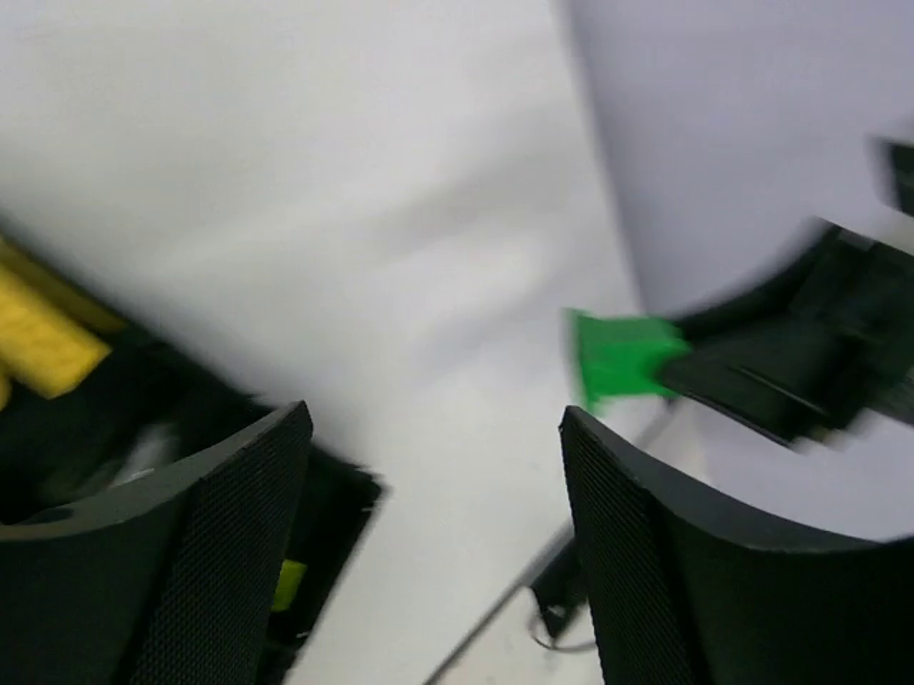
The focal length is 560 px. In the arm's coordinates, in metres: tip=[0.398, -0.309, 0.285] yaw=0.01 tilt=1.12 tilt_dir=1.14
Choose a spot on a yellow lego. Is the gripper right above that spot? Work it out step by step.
Yellow lego: pixel (43, 336)
Where the gripper would land: (205, 397)
Error right in the image ≈ -0.066 m
Error up in the image ≈ 0.032 m
Image right, in the arm's axes = (cos(yaw), sin(yaw)) = (cos(0.01), sin(0.01)) = (1.000, 0.010)
Image up, in the arm's axes = (-sin(yaw), cos(yaw)) = (-0.010, 1.000)
Move = error right * image right + error up * image up = -0.066 * (1.000, 0.010) + 0.032 * (-0.010, 1.000) = (-0.066, 0.031) m
Goal = tip + move = (0.398, -0.309) + (-0.066, 0.031) = (0.332, -0.278) m
Length of the move = sqrt((-0.066)^2 + 0.031^2) = 0.073 m
Lined up (within 0.02 m)? 0.073 >= 0.02, so no
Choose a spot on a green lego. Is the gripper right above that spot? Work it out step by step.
Green lego: pixel (621, 354)
Where the gripper would land: (205, 397)
Error right in the image ≈ 0.144 m
Error up in the image ≈ 0.023 m
Image right, in the arm's axes = (cos(yaw), sin(yaw)) = (cos(0.01), sin(0.01)) = (1.000, 0.010)
Image up, in the arm's axes = (-sin(yaw), cos(yaw)) = (-0.010, 1.000)
Move = error right * image right + error up * image up = 0.144 * (1.000, 0.010) + 0.023 * (-0.010, 1.000) = (0.144, 0.024) m
Goal = tip + move = (0.398, -0.309) + (0.144, 0.024) = (0.542, -0.285) m
Length of the move = sqrt(0.144^2 + 0.024^2) = 0.146 m
Lined up (within 0.02 m)? 0.146 >= 0.02, so no
